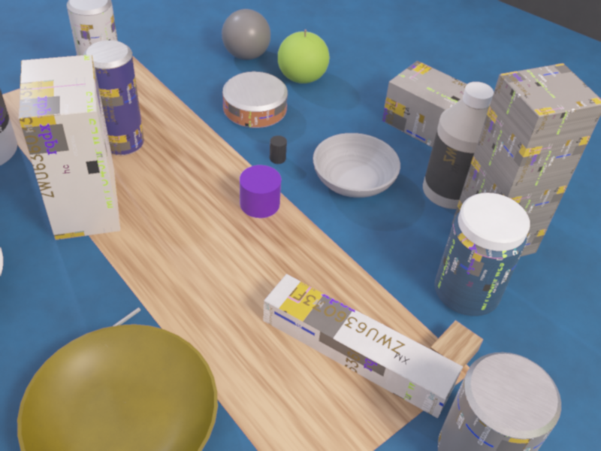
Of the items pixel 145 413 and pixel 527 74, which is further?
pixel 527 74

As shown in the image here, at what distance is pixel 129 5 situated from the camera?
1089 millimetres

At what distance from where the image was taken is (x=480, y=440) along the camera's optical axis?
1.715ft

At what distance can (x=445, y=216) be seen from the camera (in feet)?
2.639

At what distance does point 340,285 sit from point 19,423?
333 millimetres

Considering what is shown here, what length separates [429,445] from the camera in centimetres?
60.6

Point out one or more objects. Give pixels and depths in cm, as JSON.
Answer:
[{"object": "bottle", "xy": [456, 146], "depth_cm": 74.9}, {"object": "cylinder", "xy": [260, 191], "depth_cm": 75.7}]

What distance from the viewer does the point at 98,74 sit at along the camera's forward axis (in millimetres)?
752

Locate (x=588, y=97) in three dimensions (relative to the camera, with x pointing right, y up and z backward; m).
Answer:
(0.264, 0.118, -0.626)

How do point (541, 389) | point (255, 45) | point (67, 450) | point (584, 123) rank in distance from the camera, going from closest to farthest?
point (541, 389) < point (67, 450) < point (584, 123) < point (255, 45)

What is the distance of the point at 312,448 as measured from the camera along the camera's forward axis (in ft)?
1.957

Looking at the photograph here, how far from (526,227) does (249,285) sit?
0.283 metres

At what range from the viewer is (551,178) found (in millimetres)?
677

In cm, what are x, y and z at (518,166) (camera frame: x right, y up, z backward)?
(20.7, 5.6, -64.6)

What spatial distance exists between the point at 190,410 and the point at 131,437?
0.054 metres

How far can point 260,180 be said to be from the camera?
76.9 cm

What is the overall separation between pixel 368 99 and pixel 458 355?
432 mm

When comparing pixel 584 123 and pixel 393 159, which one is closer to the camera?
pixel 584 123
